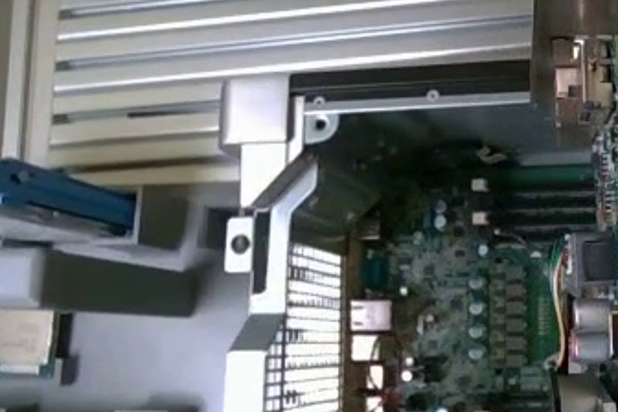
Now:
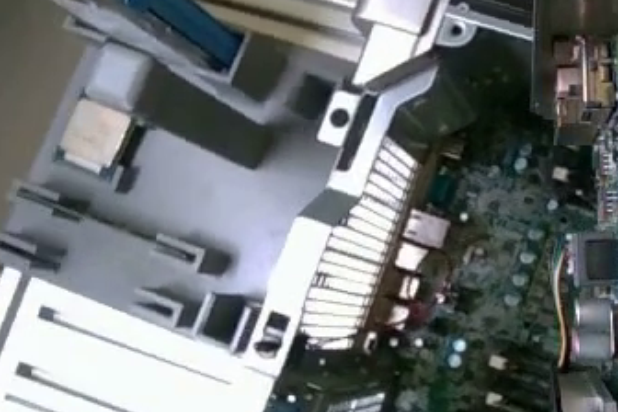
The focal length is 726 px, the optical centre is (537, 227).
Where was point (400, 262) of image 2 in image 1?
[356, 356]
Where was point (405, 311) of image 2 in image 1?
[378, 401]
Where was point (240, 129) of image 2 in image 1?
[162, 283]
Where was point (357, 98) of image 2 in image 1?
[251, 219]
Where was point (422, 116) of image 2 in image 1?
[323, 213]
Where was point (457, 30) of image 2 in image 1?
[320, 124]
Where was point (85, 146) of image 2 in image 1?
[17, 352]
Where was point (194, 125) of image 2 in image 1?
[111, 297]
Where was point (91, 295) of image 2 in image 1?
out of view
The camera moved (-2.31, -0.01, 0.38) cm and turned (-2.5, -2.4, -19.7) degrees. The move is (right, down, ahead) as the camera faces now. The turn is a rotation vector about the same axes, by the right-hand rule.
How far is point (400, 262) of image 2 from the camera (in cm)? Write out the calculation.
Same point in image 1: (356, 356)
Lens distortion: small
Corrected for the turn = (356, 356) rotated by (2.5, 2.4, 19.7) degrees = (361, 261)
Shift in x = 361 - 400 = -39 px
Pixels from centre = 361 - 537 = -176 px
Depth = (focal length * move right - pixels from centre * move ahead) / shift = (726 * (-2.31) - (-176) * 0.38) / (-39) = (-1677.06 - (-66.88)) / (-39) = -1610.18 / (-39) = 41.3 cm
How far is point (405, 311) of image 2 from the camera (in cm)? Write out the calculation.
Same point in image 1: (378, 401)
Lens distortion: small
Corrected for the turn = (378, 401) rotated by (2.5, 2.4, 19.7) degrees = (367, 310)
Shift in x = 367 - 405 = -38 px
Pixels from centre = 367 - 537 = -170 px
Depth = (focal length * move right - pixels from centre * move ahead) / shift = (726 * (-2.31) - (-170) * 0.38) / (-38) = (-1677.06 - (-64.6)) / (-38) = -1612.46 / (-38) = 42.4 cm
